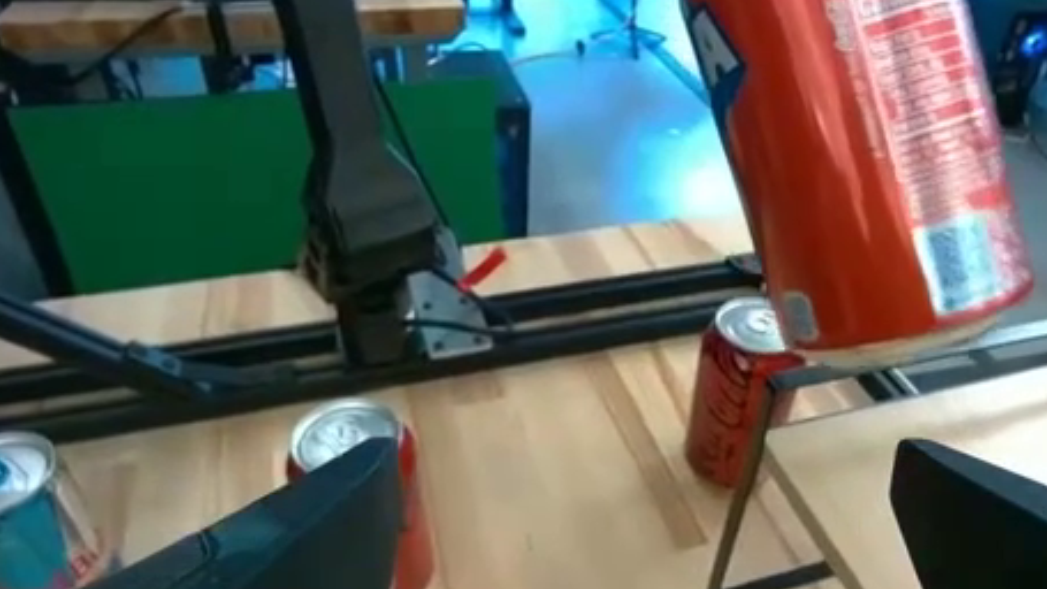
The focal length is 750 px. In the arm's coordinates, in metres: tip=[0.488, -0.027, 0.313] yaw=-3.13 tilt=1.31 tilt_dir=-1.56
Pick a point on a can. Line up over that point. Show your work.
Can: pixel (854, 136)
Where the gripper would land: below the picture
Offset right in the picture ~ 0.046 m
Offset up in the picture ~ 0.086 m
Picture right, in the arm's axes = (cos(yaw), sin(yaw)) = (cos(-3.13), sin(-3.13)) = (-1.000, -0.012)
Picture up, in the arm's axes = (-sin(yaw), cos(yaw)) = (0.012, -1.000)
Move = offset right * picture right + offset up * picture up = 0.046 * (-1.000, -0.012) + 0.086 * (0.012, -1.000) = (-0.045, -0.087) m
Goal = tip + move = (0.488, -0.027) + (-0.045, -0.087) = (0.443, -0.114) m
Length of the move = sqrt((-0.045)**2 + (-0.087)**2) = 0.098 m
Already lined up (within 0.02 m)? 0.098 >= 0.02, so no
